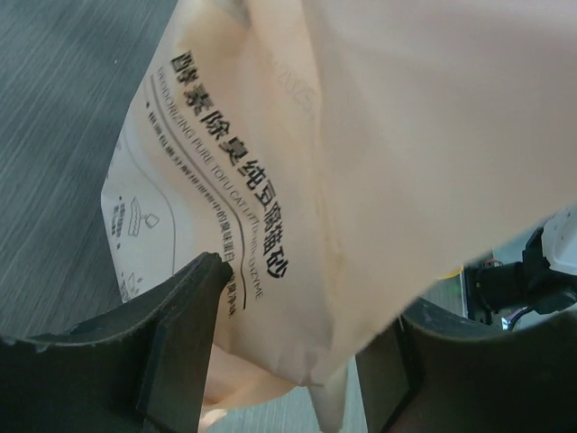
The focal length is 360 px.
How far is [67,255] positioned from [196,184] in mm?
160

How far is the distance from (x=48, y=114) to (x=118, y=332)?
28.0cm

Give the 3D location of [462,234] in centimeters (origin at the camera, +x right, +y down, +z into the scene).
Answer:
(3.6, 0.3, 7.2)

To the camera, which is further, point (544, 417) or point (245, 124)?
point (245, 124)

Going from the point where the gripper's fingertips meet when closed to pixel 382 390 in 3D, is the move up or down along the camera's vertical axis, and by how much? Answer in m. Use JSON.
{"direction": "down", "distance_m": 0.026}

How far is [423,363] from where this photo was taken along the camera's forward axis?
2.55 inches

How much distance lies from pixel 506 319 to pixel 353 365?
268 millimetres

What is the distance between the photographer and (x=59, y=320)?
237mm

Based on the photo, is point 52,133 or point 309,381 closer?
point 309,381

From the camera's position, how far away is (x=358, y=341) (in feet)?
0.311

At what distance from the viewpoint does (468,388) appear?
0.055m

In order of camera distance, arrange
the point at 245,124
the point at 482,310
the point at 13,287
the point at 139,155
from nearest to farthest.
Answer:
the point at 245,124
the point at 139,155
the point at 13,287
the point at 482,310

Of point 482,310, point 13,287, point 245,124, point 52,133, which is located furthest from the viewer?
point 482,310

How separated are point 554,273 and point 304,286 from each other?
16.64 inches

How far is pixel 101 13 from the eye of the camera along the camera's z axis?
1.090ft

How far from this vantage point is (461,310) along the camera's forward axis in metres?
0.496

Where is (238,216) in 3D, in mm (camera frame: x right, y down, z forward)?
(-20, -1, 141)

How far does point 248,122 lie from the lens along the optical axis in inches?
5.57

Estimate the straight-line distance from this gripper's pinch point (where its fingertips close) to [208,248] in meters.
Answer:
0.031

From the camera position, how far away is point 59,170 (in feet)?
0.876

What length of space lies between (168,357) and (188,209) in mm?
87

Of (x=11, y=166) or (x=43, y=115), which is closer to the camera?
(x=11, y=166)

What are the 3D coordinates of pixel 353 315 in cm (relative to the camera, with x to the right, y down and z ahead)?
(1.7, 2.6, 9.6)

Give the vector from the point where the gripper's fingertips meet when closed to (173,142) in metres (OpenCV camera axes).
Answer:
(-0.048, -0.052, 0.008)

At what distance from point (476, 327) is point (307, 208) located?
0.057m

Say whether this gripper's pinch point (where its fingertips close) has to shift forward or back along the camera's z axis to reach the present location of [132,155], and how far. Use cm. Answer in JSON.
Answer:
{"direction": "forward", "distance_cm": 2.9}

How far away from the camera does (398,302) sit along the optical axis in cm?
8.3
